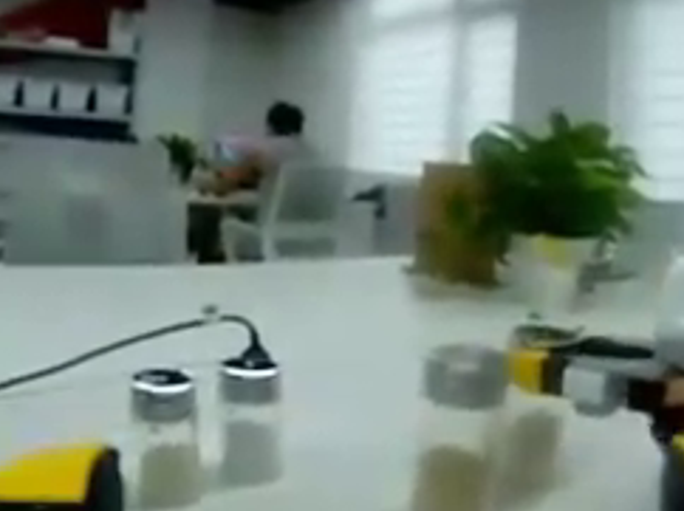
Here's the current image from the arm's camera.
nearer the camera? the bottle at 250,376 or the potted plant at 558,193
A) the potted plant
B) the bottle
B
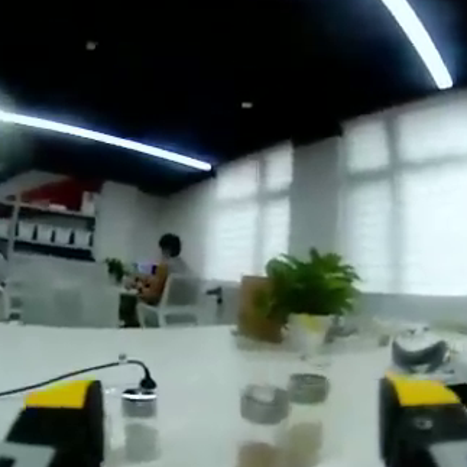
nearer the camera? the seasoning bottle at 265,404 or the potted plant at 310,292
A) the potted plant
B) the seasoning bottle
B
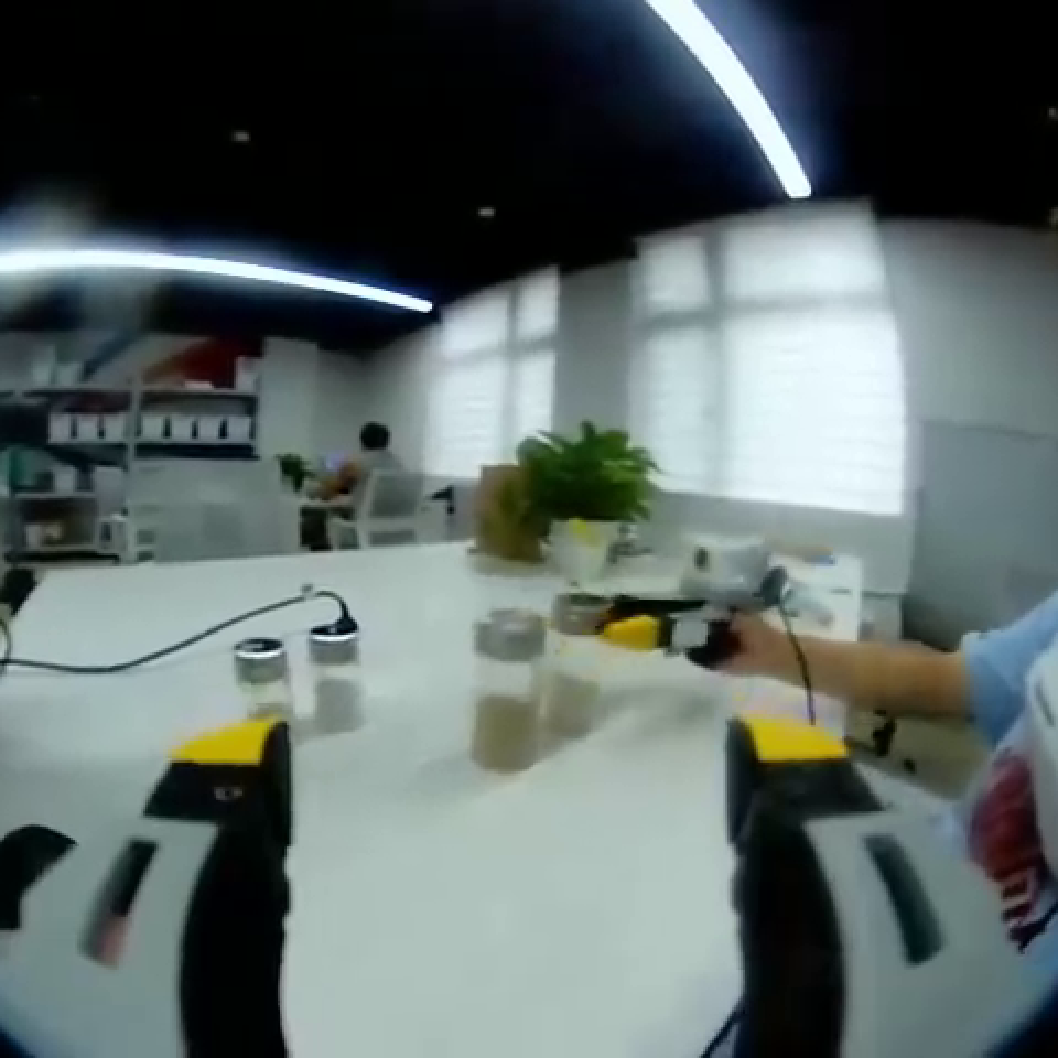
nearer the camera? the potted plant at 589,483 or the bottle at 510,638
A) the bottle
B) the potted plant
A
